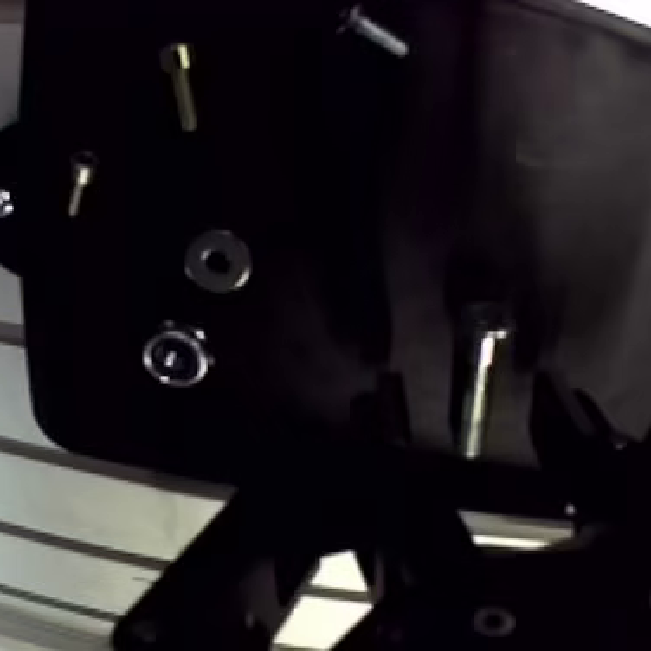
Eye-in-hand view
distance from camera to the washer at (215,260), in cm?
16.8 centimeters
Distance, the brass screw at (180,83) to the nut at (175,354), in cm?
7.3 centimeters
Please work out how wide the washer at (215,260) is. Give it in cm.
1.8 centimeters
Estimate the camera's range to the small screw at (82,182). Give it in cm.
15.3 centimeters
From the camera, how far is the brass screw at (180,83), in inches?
5.6 inches
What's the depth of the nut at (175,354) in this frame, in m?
0.178 meters
